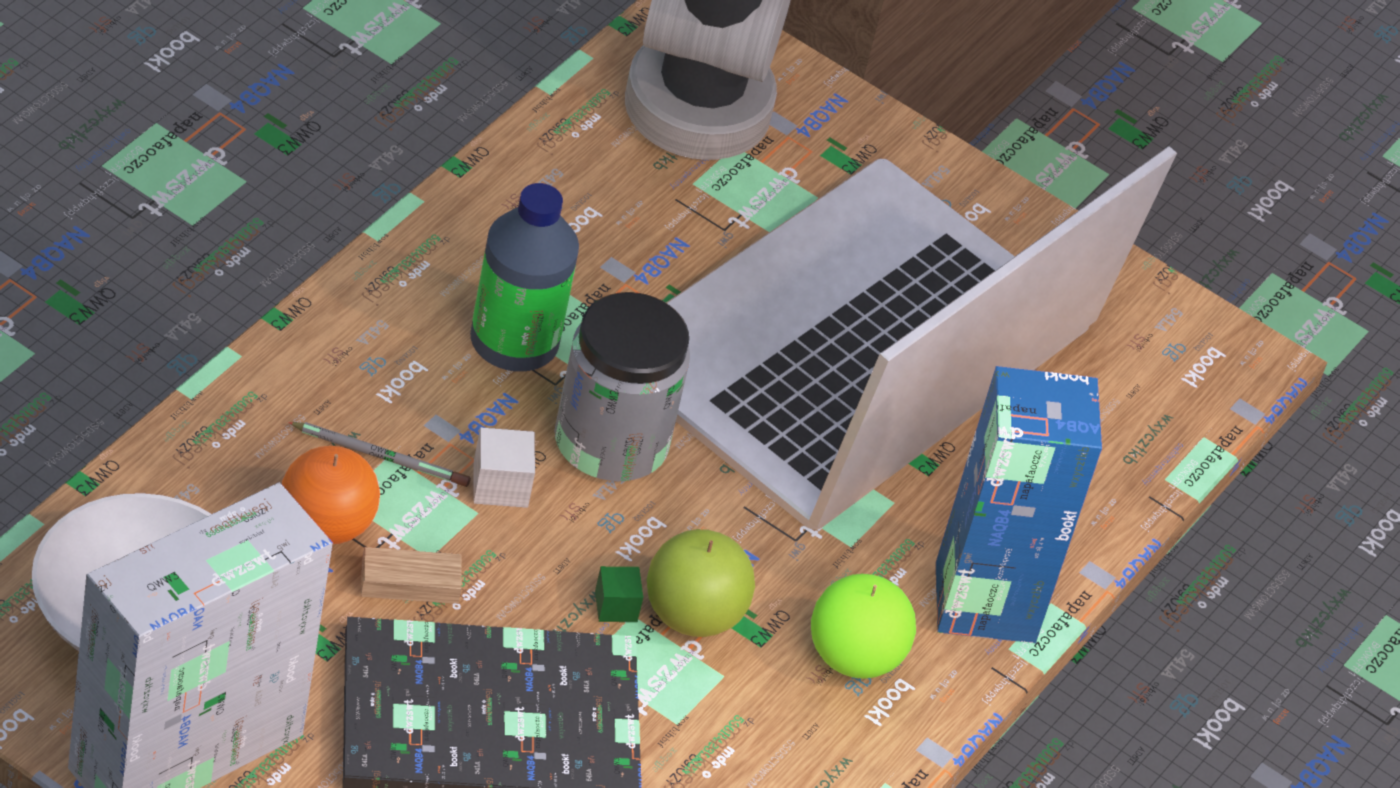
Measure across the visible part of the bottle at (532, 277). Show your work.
Physical span ~ 6.4 cm
Edge pixels: (482, 268), (571, 285)
Apparent span = sqrt((571 - 482)**2 + (285 - 268)**2) = 91 px
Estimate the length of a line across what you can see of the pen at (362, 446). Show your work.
Physical span ~ 13.3 cm
Edge pixels: (289, 422), (469, 482)
Apparent span = sqrt((469 - 289)**2 + (482 - 422)**2) = 190 px
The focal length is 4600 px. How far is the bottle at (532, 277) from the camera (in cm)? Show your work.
Distance from the camera = focal length * physical span / apparent span = 4600 * 6.4 / 91 = 323.5 cm
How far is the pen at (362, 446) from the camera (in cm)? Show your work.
Distance from the camera = focal length * physical span / apparent span = 4600 * 13.3 / 190 = 322.0 cm
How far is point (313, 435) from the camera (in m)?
3.20
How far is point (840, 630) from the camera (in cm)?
309.8
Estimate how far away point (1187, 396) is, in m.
3.37
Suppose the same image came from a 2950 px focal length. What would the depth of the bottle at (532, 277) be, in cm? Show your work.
Distance from the camera = focal length * physical span / apparent span = 2950 * 6.4 / 91 = 207.5 cm
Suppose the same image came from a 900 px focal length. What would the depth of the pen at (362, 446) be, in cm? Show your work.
Distance from the camera = focal length * physical span / apparent span = 900 * 13.3 / 190 = 63.0 cm
